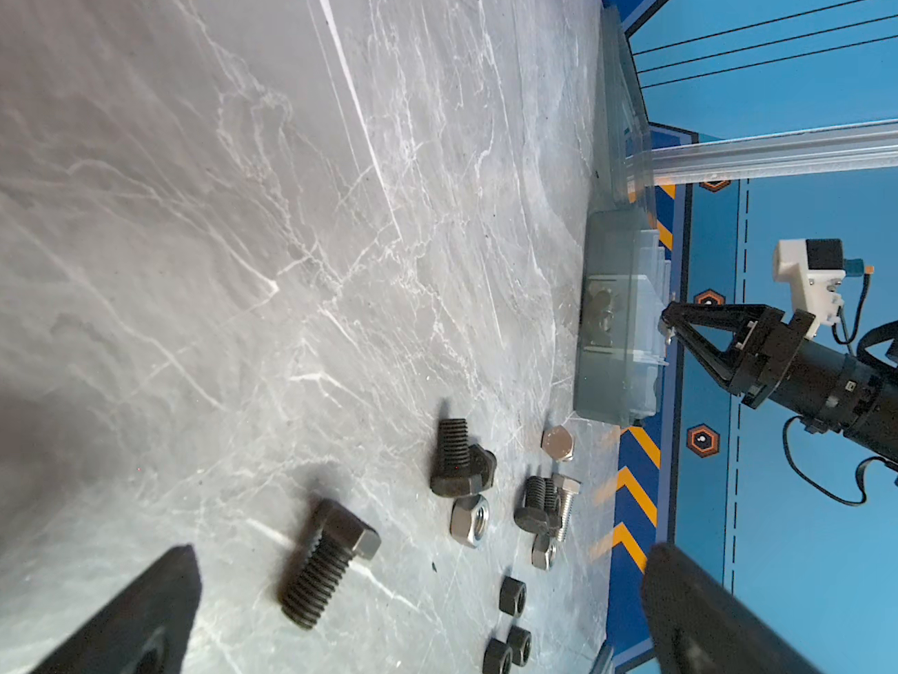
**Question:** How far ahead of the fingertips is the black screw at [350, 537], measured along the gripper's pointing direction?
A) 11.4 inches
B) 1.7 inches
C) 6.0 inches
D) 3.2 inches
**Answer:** B

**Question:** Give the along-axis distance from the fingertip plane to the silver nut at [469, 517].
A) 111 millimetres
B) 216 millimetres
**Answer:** A

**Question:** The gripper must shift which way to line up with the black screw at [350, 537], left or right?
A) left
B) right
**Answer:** A

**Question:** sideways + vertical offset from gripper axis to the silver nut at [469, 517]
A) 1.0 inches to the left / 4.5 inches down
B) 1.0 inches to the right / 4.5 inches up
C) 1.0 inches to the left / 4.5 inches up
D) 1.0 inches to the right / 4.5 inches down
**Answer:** D

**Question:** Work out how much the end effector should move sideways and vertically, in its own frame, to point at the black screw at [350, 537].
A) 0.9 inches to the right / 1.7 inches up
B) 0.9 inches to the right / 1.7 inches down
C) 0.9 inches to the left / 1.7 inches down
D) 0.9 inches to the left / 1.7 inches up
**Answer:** C

